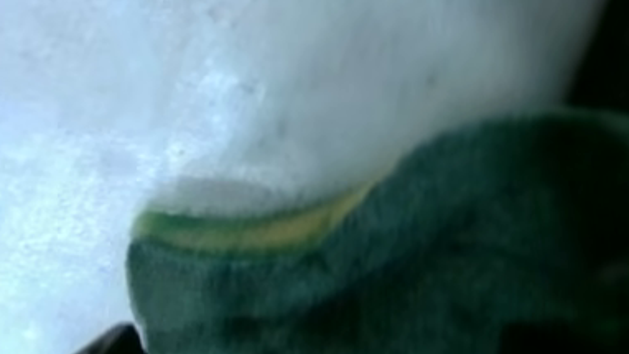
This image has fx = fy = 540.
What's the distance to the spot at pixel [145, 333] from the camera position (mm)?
The camera is 148 millimetres from the spot at pixel [145, 333].

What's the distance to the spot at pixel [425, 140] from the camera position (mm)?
The camera is 128 millimetres from the spot at pixel [425, 140].

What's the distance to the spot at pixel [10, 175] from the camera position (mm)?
The camera is 140 millimetres from the spot at pixel [10, 175].

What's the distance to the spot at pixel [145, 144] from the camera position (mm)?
The camera is 133 millimetres from the spot at pixel [145, 144].

